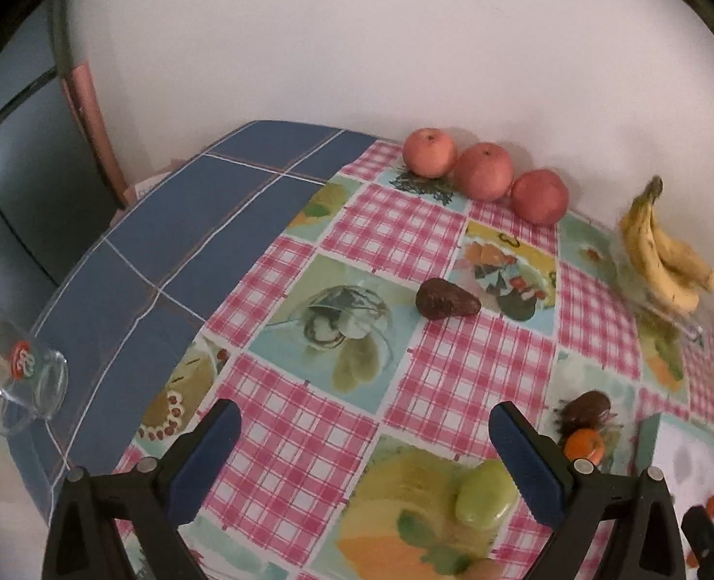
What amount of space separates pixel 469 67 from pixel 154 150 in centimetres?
95.4

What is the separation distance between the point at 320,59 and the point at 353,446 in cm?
53.1

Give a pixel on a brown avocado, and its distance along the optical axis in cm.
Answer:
[445,300], 22.4 cm

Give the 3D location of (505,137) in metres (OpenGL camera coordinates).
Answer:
(0.209, 0.224, -0.350)

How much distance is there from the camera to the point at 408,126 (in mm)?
414

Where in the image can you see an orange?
(583, 446)

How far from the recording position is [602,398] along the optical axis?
16.8 centimetres

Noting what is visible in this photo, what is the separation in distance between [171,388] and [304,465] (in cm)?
12.9

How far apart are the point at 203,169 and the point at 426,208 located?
0.35 metres

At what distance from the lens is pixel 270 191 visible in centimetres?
35.5

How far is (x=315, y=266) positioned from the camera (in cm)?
27.8

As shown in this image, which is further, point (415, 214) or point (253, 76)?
point (253, 76)

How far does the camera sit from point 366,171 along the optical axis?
37.2cm

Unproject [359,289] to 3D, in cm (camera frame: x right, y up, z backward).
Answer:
(0.3, 0.1, -26.3)

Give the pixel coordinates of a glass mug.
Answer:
[22, 380]

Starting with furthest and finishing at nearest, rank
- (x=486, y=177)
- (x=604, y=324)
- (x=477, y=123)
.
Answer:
(x=477, y=123), (x=486, y=177), (x=604, y=324)

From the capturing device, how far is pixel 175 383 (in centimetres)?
20.7

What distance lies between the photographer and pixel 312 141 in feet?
1.44

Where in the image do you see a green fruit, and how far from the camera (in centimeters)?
[486,494], 13.7 centimeters

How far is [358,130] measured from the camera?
0.46 meters

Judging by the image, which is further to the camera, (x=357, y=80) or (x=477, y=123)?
(x=357, y=80)
